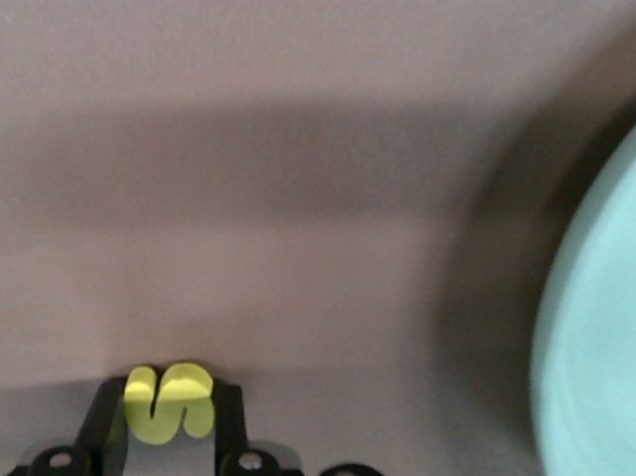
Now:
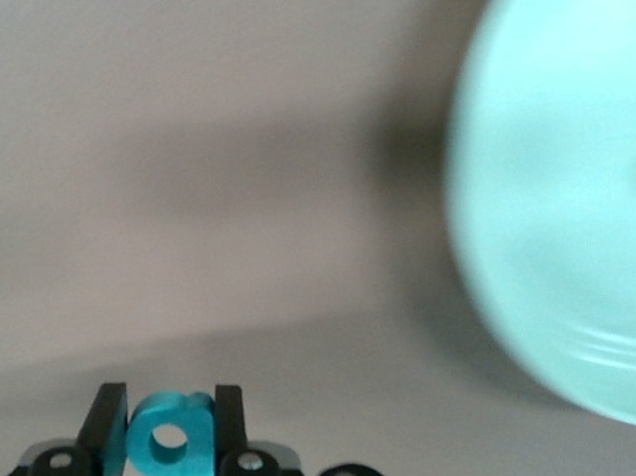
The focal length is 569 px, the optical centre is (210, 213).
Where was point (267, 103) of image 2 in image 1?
[326, 221]
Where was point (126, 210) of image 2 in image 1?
[143, 321]
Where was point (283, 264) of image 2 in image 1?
[316, 398]
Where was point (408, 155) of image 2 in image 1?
[477, 296]
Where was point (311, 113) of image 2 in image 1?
[375, 238]
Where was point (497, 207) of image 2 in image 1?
[570, 367]
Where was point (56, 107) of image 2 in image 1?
[75, 197]
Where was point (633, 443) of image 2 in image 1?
out of view
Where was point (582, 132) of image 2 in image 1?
out of view
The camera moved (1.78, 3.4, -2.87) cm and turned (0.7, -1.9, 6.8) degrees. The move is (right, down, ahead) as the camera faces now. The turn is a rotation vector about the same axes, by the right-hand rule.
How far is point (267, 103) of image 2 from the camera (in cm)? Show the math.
Same point in image 1: (326, 221)
Lens distortion: small
With the camera's turn undone = (326, 221) rotated by (-0.7, 1.9, -6.8) degrees = (346, 213)
Parallax in y = 213 − 103 = 110 px
Pixels from centre = 213 − 213 = 0 px
Depth = (focal length × move down − pixels from centre × move ahead) ÷ parallax = (569 × 3.4 − 0 × (-2.87)) ÷ 110 = (1934.6 − 0) ÷ 110 = 1934.6 ÷ 110 = 17.6 cm
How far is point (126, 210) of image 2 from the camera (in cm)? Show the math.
Same point in image 1: (143, 321)
Lens distortion: small
With the camera's turn undone = (143, 321) rotated by (-0.7, 1.9, -6.8) degrees = (176, 334)
Parallax in y = 334 − 210 = 124 px
Pixels from centre = 334 − 213 = 121 px
Depth = (focal length × move down − pixels from centre × move ahead) ÷ parallax = (569 × 3.4 − 121 × (-2.87)) ÷ 124 = (1934.6 − (-347.27)) ÷ 124 = 2281.87 ÷ 124 = 18.4 cm
